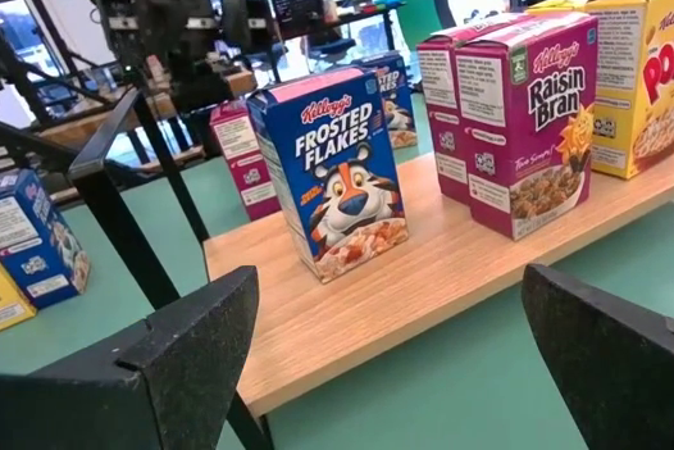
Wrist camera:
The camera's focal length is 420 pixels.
(1) How far ahead along the tool axis is the yellow box seen at [652, 19] from the TCP? [centimetres]
Solution: 17.3 cm.
(2) The yellow box seen at [652, 19] - right of the hand or not? Reply YES or NO.
Solution: YES.
(3) alignment move for the pink Raisin Bran box seen at [527, 66]? [centimetres]
Solution: Right 7.5 cm; up 5.5 cm.
(4) How much further along its pointing direction must the tool tip go to reach the level of the pink Raisin Bran box seen at [527, 66]? [centimetres]
Solution: 13.6 cm.
(5) How big a vertical shift, in the gripper's frame, aims the gripper at the yellow box seen at [652, 19]? [centimetres]
Solution: Up 8.1 cm.
